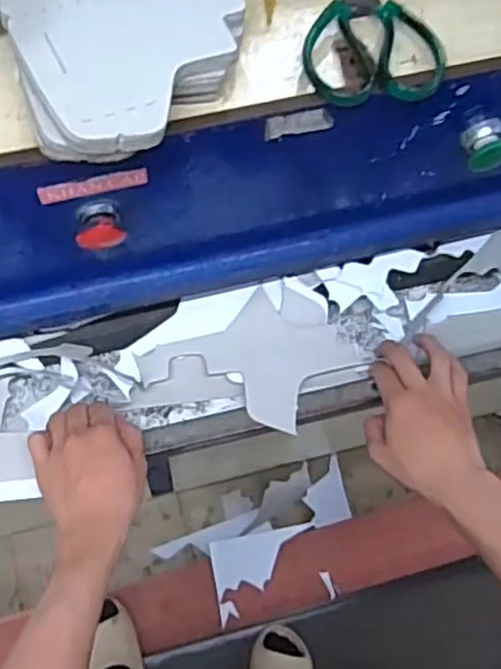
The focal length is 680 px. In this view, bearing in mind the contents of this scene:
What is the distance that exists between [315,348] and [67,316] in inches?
9.64

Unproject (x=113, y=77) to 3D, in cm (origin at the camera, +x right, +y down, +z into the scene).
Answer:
(-9.0, -16.9, 43.9)

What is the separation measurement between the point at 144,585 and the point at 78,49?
122.6 centimetres

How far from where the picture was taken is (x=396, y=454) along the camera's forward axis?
0.609 meters

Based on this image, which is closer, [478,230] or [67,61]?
[67,61]

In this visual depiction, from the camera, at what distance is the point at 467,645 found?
1.429 m

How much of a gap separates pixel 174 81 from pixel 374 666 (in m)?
1.253

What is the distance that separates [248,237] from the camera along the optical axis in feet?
2.098

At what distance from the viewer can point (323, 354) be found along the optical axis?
27.10 inches

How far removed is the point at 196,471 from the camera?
5.241 feet

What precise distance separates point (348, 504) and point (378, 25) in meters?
1.296

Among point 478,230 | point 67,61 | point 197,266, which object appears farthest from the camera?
point 478,230

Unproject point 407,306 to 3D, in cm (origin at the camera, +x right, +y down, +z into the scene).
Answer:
(16.8, -3.1, 75.3)

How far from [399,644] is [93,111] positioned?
1.370m

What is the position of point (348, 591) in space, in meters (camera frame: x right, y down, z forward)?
(0.199, 0.526, 1.447)

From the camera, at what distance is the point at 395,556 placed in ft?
4.827

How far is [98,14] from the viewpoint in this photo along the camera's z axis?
0.466m

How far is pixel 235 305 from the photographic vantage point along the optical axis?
69.5cm

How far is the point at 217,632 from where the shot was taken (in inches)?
55.24

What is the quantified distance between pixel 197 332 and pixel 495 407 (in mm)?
1206

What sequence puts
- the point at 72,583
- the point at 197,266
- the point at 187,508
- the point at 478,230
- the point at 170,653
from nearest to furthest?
the point at 72,583, the point at 197,266, the point at 478,230, the point at 170,653, the point at 187,508

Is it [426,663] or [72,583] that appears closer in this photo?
[72,583]

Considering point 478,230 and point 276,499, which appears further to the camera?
point 276,499
